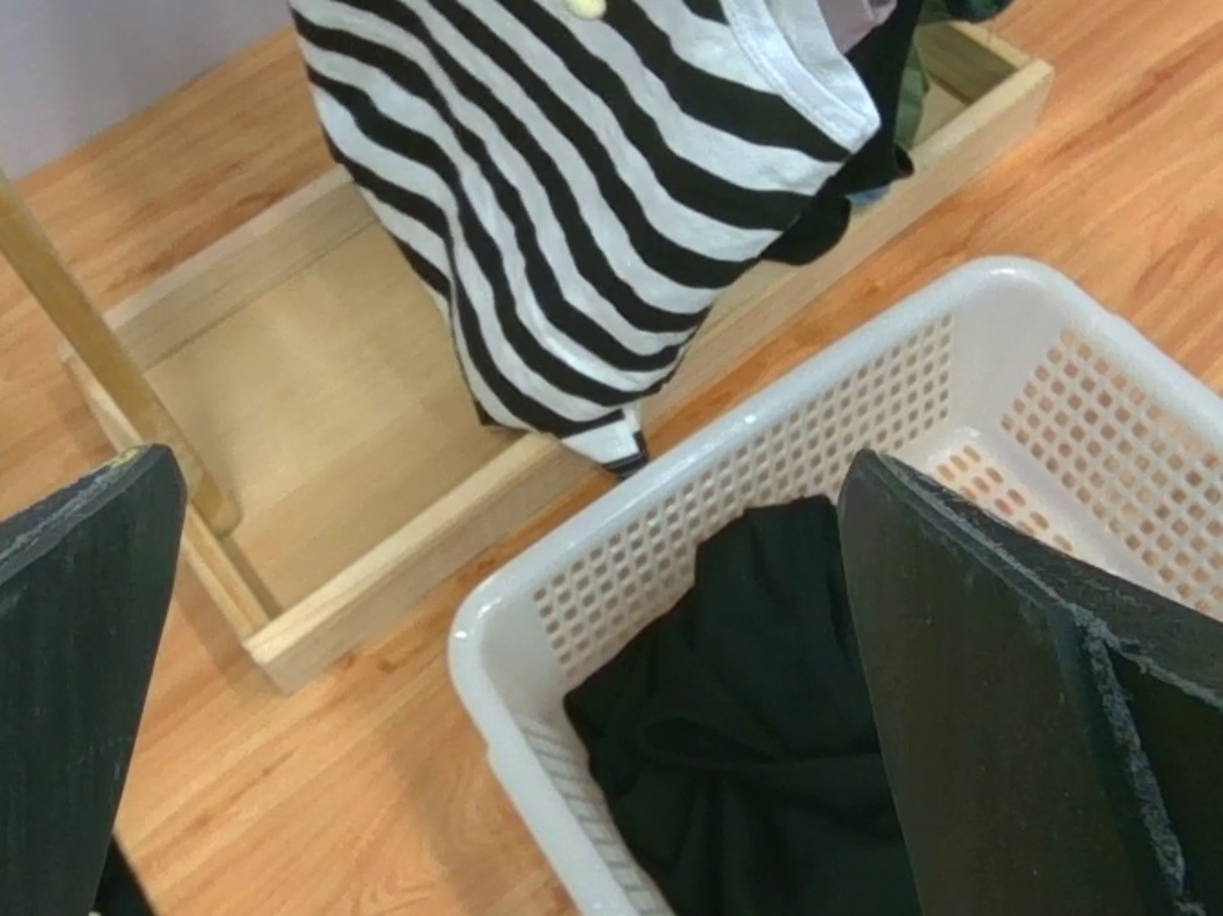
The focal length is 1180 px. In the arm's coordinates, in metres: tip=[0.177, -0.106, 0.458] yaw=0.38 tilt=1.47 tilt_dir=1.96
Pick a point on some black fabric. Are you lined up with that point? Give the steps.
Black fabric: pixel (722, 716)
Going straight down, the gripper lands at: (620, 912)
Gap right in the image ≈ 0.045 m
Gap up in the image ≈ 0.078 m
Image right, in the arm's axes = (cos(yaw), sin(yaw)) = (cos(0.38), sin(0.38)) = (0.929, 0.371)
Image up, in the arm's axes = (-sin(yaw), cos(yaw)) = (-0.371, 0.929)
Move = gap right * image right + gap up * image up = 0.045 * (0.929, 0.371) + 0.078 * (-0.371, 0.929) = (0.013, 0.089) m
New position = tip + move = (0.177, -0.106) + (0.013, 0.089) = (0.190, -0.017) m
Length of the move = sqrt(0.013^2 + 0.089^2) = 0.090 m
Lined up (within 0.02 m)? 0.090 >= 0.02, so no
